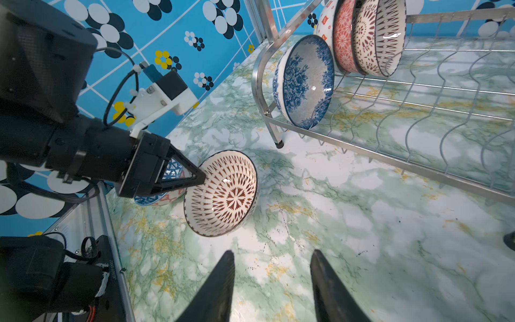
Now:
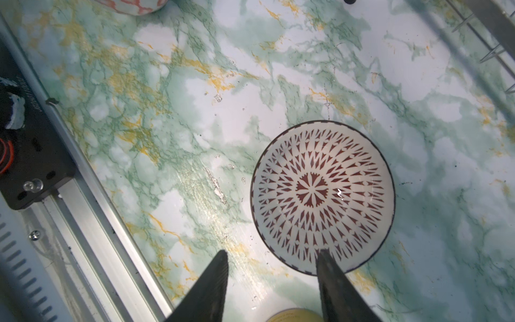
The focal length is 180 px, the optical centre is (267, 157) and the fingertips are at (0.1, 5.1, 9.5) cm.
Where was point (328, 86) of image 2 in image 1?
[278, 198]
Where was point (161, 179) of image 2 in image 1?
[175, 311]
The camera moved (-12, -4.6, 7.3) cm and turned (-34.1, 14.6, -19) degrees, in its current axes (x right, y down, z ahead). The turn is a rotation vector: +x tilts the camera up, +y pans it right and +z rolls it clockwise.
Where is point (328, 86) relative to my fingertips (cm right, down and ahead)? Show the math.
Same point in image 1: (278, 198)
Lens distortion: small
With the camera's turn undone = (278, 198) rotated by (34.1, -14.6, 19) degrees = (235, 81)
Shift in x = 235 − 328 = -93 px
Pixels from centre = 235 − 267 = -32 px
Depth = (focal length × move right − pixels from centre × move ahead) ÷ shift = (180 × (-12) − (-32) × 7.3) ÷ (-93) = (-2160 − (-233.6)) ÷ (-93) = -1926.4 ÷ (-93) = 20.7 cm
Right of the camera ≈ 7.0 cm
Down from the camera ≈ -7.6 cm
From the fingertips = (right, down, depth) − fingertips = (7.0, -7.6, 20.7) − (0.1, 5.1, 9.5) = (6.9, -12.7, 11.2) cm
Would the fingertips close on that exact spot? no
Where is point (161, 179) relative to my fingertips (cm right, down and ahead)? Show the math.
Same point in image 1: (175, 311)
Lens distortion: small
With the camera's turn undone = (175, 311) rotated by (34.1, -14.6, 19) degrees = (110, 151)
Shift in x = 110 − 161 = -51 px
Pixels from centre = 110 − 267 = -157 px
Depth = (focal length × move right − pixels from centre × move ahead) ÷ shift = (180 × (-12) − (-157) × 7.3) ÷ (-51) = (-2160 − (-1146.1)) ÷ (-51) = -1013.9 ÷ (-51) = 19.9 cm
Right of the camera = (x − centre x) × depth ÷ focal length = (161 − 267) × 19.9 ÷ 180 = -11.7 cm
Down from the camera = (y − centre y) × depth ÷ focal length = (179 − 157) × 19.9 ÷ 180 = 2.4 cm
From the fingertips = (right, down, depth) − fingertips = (-11.7, 2.4, 19.9) − (0.1, 5.1, 9.5) = (-11.8, -2.7, 10.4) cm
Would the fingertips close on that exact spot? no
